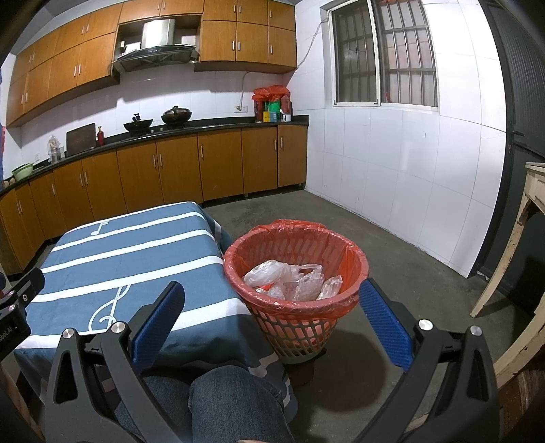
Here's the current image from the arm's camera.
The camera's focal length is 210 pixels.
(1) Roughly how far is the spot at pixel x=253, y=86 from the spot at pixel x=378, y=137 in the actual scene?
[1] 164 cm
[2] 268 cm
Solution: 1
(2) Of the spot at pixel x=378, y=137 and the spot at pixel x=253, y=86, which has the smaller depth?
[1] the spot at pixel x=253, y=86
[2] the spot at pixel x=378, y=137
Solution: 2
(3) Find the real distance, not the image one, between the spot at pixel x=427, y=257 and the spot at pixel x=425, y=305.
[1] 6 cm
[2] 50 cm
[3] 25 cm
[4] 12 cm
Solution: 2
(4) Camera-to-spot at pixel x=425, y=305 range?
[1] 121 cm
[2] 79 cm
Solution: 2
